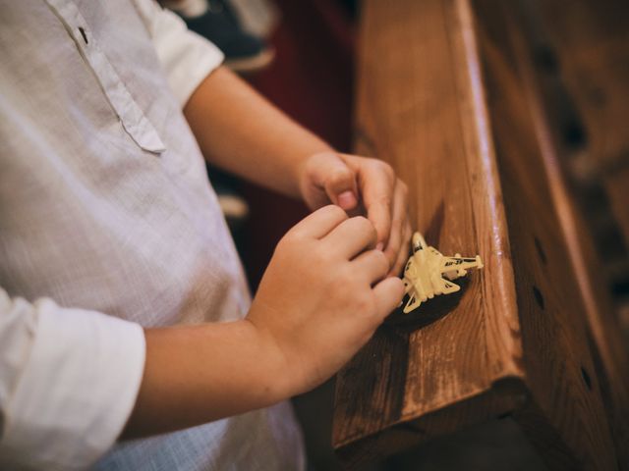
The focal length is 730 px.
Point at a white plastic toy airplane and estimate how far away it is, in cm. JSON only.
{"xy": [432, 273], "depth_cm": 38.6}
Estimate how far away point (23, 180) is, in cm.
36.6
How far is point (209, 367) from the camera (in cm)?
34.8
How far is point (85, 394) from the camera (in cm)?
32.5
